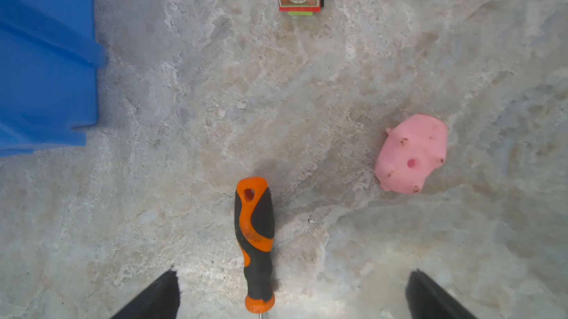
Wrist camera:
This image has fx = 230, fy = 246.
If you crop this photo a little at a time from the top edge, which of the small pink toy at pixel (412, 154) or the screwdriver at pixel (254, 210) gets cut off first? the small pink toy
Pushing the screwdriver at pixel (254, 210) in a straight line until it touches the small pink toy at pixel (412, 154): which way does the screwdriver at pixel (254, 210) travel in the camera's view, right or left? right
Which way does the screwdriver at pixel (254, 210) slide in the picture if it's pulled toward the small pink toy at pixel (412, 154), right or left? right
If the picture loses rows of pixels from its top, does the small pink toy at pixel (412, 154) outlast the screwdriver at pixel (254, 210)? no
